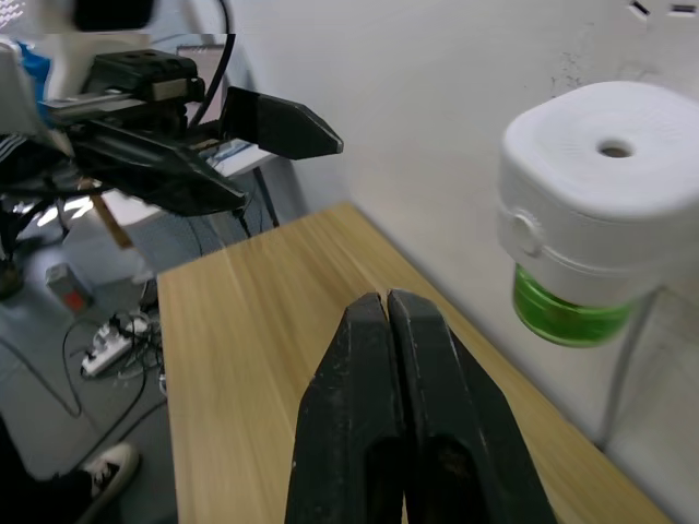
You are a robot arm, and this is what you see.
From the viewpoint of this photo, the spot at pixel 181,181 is 13.9cm away.
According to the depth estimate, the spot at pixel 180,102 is 20.7cm from the camera.
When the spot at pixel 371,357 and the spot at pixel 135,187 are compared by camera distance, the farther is the spot at pixel 135,187.
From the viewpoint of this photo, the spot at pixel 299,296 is 48.4cm away.
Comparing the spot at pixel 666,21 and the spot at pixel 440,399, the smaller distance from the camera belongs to the spot at pixel 440,399.
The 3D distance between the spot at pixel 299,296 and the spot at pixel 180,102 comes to 30.3cm.
